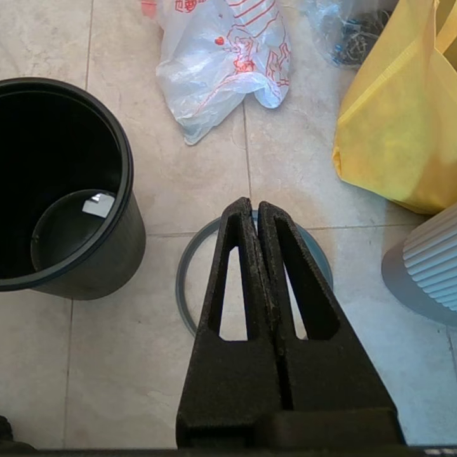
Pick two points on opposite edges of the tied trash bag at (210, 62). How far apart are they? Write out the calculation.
Physical size ≈ 24.4 cm
Edges: (156, 74), (289, 46)
Size in the image = √((289 - 156)² + (74 - 46)²) = 136 px
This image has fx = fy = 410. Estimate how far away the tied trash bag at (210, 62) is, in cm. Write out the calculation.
Depth = focal length × physical size / size in the image = 410 × 24.4 / 136 = 73.6 cm
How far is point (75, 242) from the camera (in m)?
0.691
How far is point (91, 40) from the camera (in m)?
0.826
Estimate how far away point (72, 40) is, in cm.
82.5
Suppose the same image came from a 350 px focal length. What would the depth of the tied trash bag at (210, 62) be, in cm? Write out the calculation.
Depth = focal length × physical size / size in the image = 350 × 24.4 / 136 = 62.8 cm
